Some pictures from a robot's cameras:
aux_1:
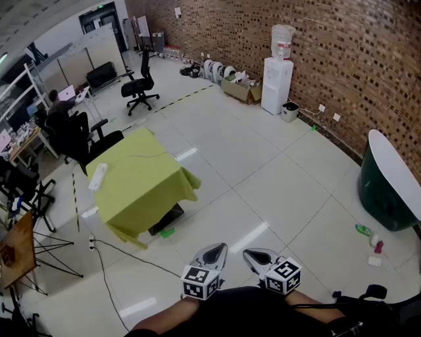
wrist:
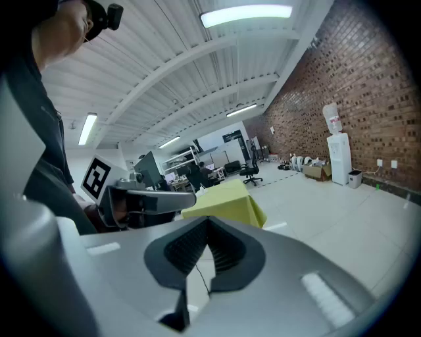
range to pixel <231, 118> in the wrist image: 428 centimetres
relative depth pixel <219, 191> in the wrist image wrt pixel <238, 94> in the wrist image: -148 centimetres
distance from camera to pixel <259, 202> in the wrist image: 179 centimetres
